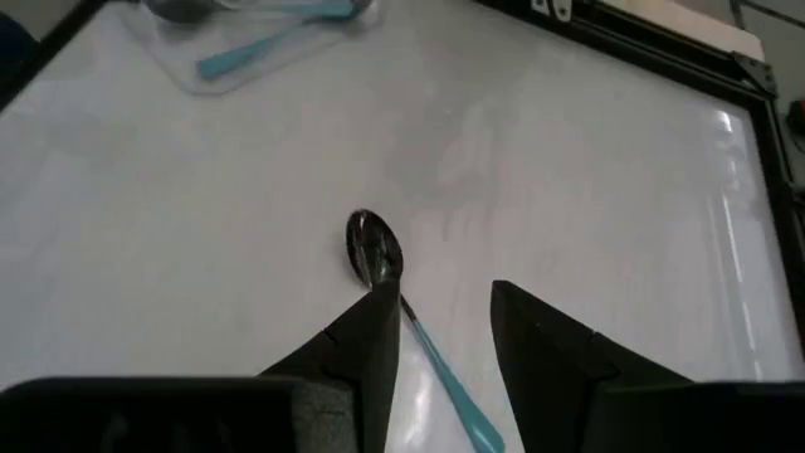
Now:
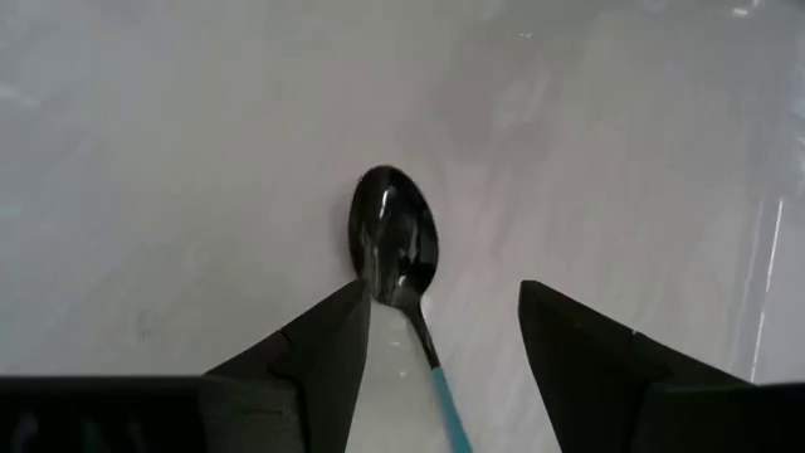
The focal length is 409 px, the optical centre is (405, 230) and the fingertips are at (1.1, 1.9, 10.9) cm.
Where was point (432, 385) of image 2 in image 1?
[416, 335]
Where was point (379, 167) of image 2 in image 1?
[359, 210]
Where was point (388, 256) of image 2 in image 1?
[370, 252]
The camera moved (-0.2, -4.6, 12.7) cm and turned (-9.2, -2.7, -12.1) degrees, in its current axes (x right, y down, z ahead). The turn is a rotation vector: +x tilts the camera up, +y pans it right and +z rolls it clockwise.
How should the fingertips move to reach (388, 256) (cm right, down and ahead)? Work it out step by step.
In image 1: (370, 252)
Lens distortion: small
Corrected for the turn = (370, 252) rotated by (9.2, 2.7, 12.1) degrees = (392, 181)
Parallax in y = 181 − 256 = -75 px
Pixels from centre = 181 − 230 = -49 px
Depth = (focal length × move down − pixels from centre × move ahead) ÷ parallax = (409 × (-4.6) − (-49) × 12.7) ÷ (-75) = (-1881.4 − (-622.3)) ÷ (-75) = -1259.1 ÷ (-75) = 16.8 cm
Right of the camera = (x − centre x) × depth ÷ focal length = (388 − 405) × 16.8 ÷ 409 = -0.7 cm
Down from the camera = (y − centre y) × depth ÷ focal length = (256 − 230) × 16.8 ÷ 409 = 1.1 cm
Offset = (right, down, depth) − fingertips = (-0.7, 1.1, 16.8) − (1.1, 1.9, 10.9) = (-1.8, -0.8, 5.9) cm
Is that point where the fingertips would close? no
